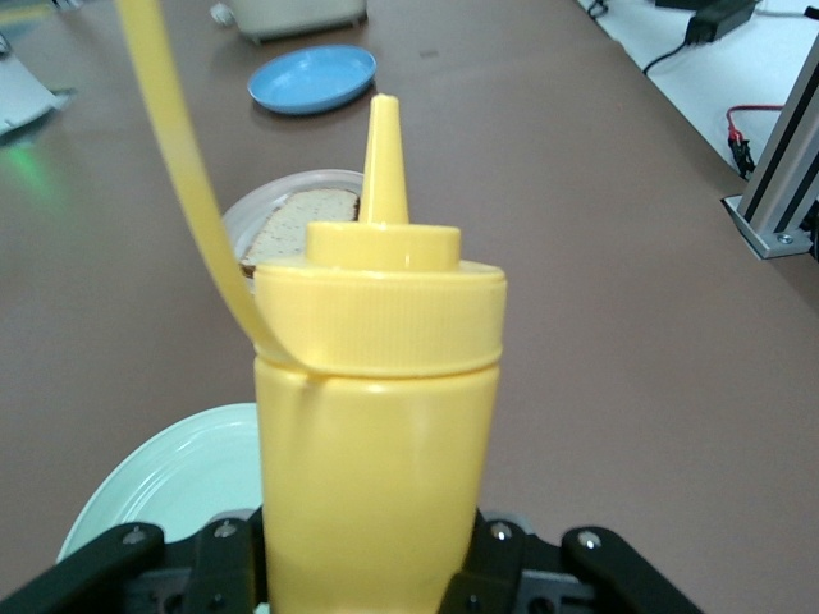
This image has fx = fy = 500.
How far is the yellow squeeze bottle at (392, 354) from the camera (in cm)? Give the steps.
Physical size ≈ 4.7 cm
Opposite edges: (257, 354), (499, 354)
Size in pixels = 499 − 257 = 242 px
Distance from the camera = focal length × physical size / size in pixels = 500 × 4.7 / 242 = 9.7 cm
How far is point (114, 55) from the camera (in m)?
0.993
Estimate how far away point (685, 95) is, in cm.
64.2
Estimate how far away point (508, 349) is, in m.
0.408
